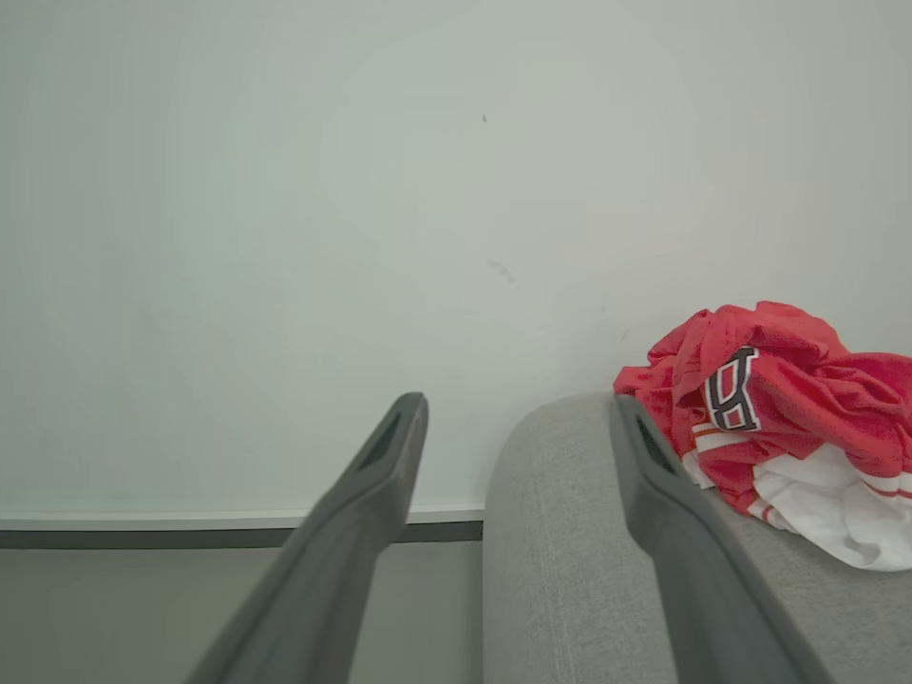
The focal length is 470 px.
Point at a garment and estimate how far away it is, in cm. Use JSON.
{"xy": [823, 433], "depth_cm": 24.3}
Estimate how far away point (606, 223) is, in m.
0.532
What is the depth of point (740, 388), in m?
0.250
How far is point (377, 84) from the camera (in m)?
0.455
